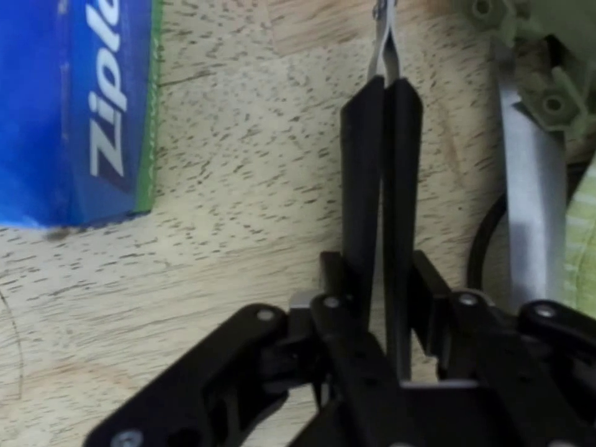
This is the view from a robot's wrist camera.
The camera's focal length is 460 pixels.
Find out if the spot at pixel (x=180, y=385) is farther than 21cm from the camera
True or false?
false

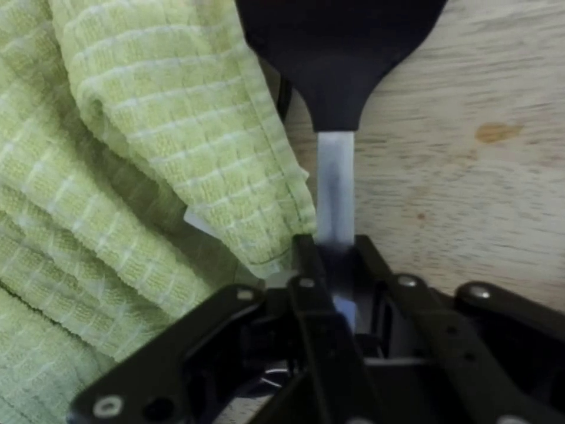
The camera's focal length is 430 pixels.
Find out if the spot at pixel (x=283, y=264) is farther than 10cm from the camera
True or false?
true

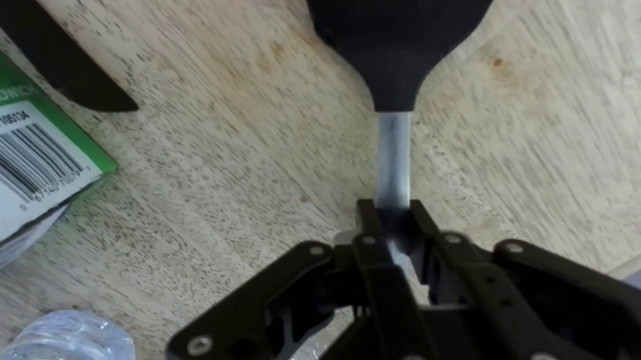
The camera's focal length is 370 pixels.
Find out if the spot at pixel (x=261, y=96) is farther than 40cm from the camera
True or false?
false

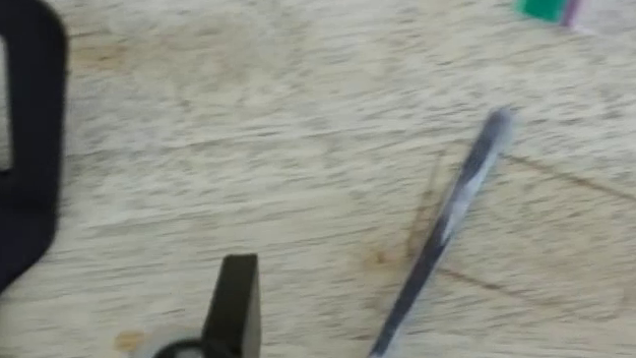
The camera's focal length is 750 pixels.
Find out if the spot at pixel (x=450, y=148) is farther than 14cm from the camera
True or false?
true

